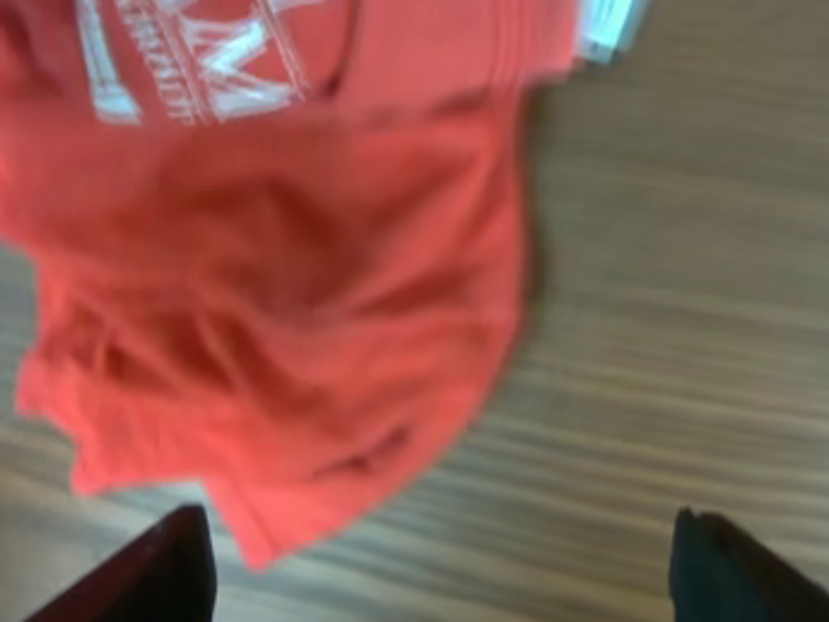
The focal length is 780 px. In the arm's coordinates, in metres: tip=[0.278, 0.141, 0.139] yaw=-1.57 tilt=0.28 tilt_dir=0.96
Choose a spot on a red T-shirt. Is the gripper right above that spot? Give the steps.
Red T-shirt: at (181, 39)
Going straight down, the gripper lands at: (578, 248)
Error right in the image: about -0.121 m
Error up in the image: about 0.061 m
Image right, in the arm's axes = (cos(yaw), sin(yaw)) = (cos(-1.57), sin(-1.57)) = (0.001, -1.000)
Image up, in the arm's axes = (-sin(yaw), cos(yaw)) = (1.000, 0.001)
Move = error right * image right + error up * image up = -0.121 * (0.001, -1.000) + 0.061 * (1.000, 0.001) = (0.061, 0.121) m
New position = tip + move = (0.278, 0.141) + (0.061, 0.121) = (0.339, 0.262) m
Length of the move = sqrt(0.061^2 + 0.121^2) = 0.136 m
Lined up (within 0.02 m)? 0.136 >= 0.02, so no
